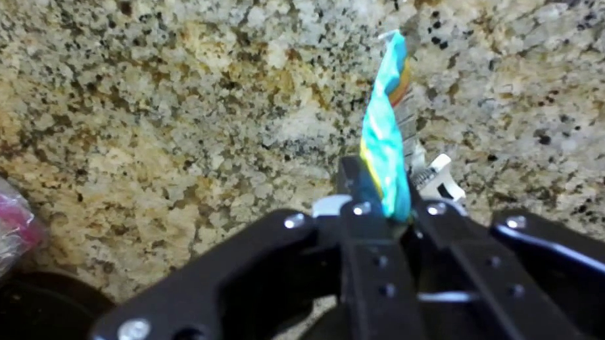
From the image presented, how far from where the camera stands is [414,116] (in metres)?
0.298

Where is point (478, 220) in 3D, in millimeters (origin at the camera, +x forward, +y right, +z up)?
(331, 118, -34)

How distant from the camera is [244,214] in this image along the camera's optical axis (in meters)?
0.355

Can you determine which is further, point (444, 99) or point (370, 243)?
point (444, 99)

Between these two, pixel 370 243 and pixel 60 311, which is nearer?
pixel 370 243

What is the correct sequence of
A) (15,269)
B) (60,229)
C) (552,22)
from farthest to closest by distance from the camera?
(15,269), (60,229), (552,22)

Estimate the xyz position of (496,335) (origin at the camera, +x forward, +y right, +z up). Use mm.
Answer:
(85, 33, -28)

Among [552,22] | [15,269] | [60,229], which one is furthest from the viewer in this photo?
[15,269]

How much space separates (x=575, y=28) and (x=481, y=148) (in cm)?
8.4

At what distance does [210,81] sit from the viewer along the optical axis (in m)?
0.306

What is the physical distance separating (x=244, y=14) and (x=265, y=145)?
0.087 meters

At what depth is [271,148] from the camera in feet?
1.067

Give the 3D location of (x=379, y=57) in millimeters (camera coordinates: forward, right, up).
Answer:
(285, 46, 67)

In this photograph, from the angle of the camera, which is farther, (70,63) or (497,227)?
(70,63)

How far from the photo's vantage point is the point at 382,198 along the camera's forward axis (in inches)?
5.66

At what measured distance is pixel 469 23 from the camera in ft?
0.881

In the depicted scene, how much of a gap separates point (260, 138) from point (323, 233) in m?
0.204

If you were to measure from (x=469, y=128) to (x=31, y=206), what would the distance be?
33.3cm

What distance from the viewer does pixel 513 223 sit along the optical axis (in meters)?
0.124

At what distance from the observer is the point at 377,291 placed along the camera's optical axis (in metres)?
0.090

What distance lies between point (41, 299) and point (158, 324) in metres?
0.376

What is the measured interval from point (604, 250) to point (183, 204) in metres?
0.291

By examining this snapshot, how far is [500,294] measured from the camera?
3.55 inches
